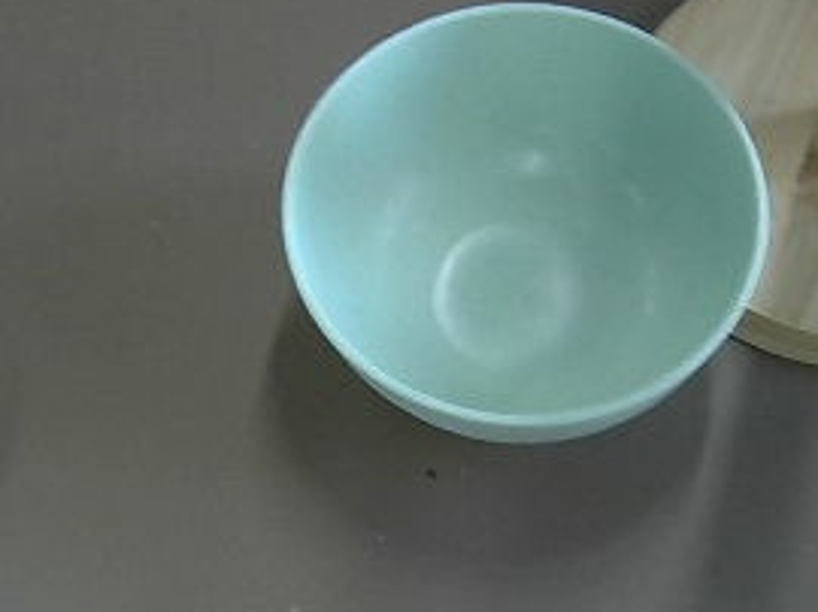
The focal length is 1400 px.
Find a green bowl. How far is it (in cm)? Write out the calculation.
Position in the image: (531, 201)
Opposite edges: (364, 57), (684, 376)
Size in the image = √((684 - 364)² + (376 - 57)²) = 452 px
True size ≈ 13.3 cm
Depth = focal length × true size / size in the image = 1400 × 13.3 / 452 = 41.2 cm
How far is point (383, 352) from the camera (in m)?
0.408
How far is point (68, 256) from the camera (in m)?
0.451
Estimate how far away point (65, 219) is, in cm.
45.5
